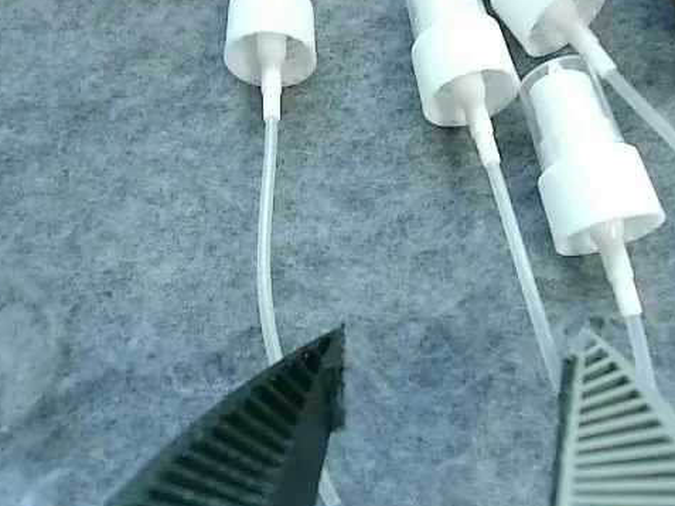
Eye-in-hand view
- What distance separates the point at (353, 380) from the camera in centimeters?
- It's 14.9 cm away.
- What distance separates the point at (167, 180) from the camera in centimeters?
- It's 17.3 cm away.
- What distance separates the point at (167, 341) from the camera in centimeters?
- It's 15.9 cm away.
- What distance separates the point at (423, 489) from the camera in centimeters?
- It's 13.9 cm away.
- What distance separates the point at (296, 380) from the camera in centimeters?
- It's 11.1 cm away.
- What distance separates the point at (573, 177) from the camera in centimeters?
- It's 13.7 cm away.
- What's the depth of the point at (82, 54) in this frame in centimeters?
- Depth: 19.1 cm.
